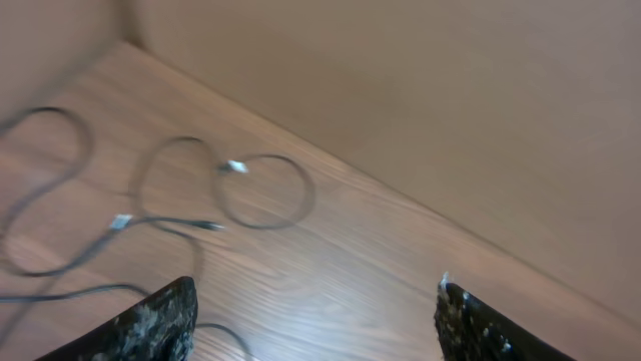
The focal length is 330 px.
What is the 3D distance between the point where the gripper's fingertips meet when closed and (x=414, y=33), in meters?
0.392

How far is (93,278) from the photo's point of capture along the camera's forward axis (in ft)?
1.473

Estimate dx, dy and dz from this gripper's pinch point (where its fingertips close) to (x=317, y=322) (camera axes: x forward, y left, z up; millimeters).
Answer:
(416, 5, -189)

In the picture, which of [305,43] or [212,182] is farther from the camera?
[212,182]

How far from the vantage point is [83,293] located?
438 mm

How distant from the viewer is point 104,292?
44.6 centimetres

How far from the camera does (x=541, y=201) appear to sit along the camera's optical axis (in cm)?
53.3

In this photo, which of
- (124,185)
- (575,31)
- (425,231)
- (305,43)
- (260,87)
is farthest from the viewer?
(425,231)

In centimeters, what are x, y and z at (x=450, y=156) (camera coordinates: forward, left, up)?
(53.8, -21.3, 4.0)

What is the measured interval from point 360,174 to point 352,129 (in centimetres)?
11.2

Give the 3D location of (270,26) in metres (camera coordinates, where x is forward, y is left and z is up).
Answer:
(0.478, 0.075, 0.227)

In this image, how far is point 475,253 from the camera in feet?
2.150

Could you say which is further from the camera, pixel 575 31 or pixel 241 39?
pixel 241 39

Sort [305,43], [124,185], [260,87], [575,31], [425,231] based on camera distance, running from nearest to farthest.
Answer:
[575,31], [305,43], [124,185], [260,87], [425,231]

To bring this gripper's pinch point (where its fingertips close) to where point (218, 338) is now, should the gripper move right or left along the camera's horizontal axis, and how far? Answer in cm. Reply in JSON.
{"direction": "left", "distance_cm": 14.6}

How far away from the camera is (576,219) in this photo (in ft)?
1.752

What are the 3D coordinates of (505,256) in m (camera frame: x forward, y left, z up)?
(0.675, -0.383, -0.157)

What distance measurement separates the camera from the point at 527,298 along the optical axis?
0.646m

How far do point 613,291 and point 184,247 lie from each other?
0.814 meters

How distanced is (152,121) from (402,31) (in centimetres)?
44.3

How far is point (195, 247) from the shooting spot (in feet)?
1.659

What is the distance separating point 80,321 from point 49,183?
212 millimetres

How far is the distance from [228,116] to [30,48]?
30.4 centimetres

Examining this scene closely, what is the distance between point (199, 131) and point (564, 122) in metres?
0.564

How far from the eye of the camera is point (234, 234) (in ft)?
1.748

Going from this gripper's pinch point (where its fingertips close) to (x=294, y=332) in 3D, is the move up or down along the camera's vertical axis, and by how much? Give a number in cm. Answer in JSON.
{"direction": "down", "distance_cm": 19.7}
